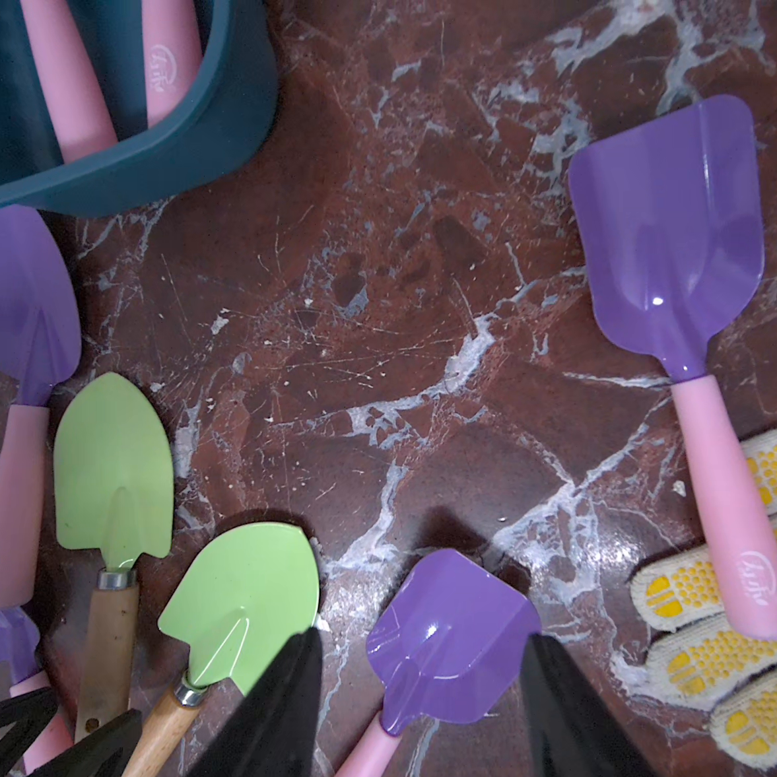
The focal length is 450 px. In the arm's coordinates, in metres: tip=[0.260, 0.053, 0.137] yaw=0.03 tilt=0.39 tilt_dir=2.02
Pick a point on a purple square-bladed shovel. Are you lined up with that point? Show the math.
Purple square-bladed shovel: pixel (452, 638)
Where the gripper would land: (466, 475)
Offset right in the image: about -0.005 m
Offset up in the image: about -0.077 m
Image right, in the arm's axes = (cos(yaw), sin(yaw)) = (cos(0.03), sin(0.03)) = (1.000, 0.030)
Image up, in the arm's axes = (-sin(yaw), cos(yaw)) = (-0.030, 1.000)
Move = offset right * image right + offset up * image up = -0.005 * (1.000, 0.030) + (-0.077) * (-0.030, 1.000) = (-0.003, -0.077) m
Goal = tip + move = (0.260, 0.053) + (-0.003, -0.077) = (0.257, -0.024) m
Distance to move = sqrt((-0.003)^2 + (-0.077)^2) = 0.077 m
Lined up (within 0.02 m)? 0.077 >= 0.02, so no
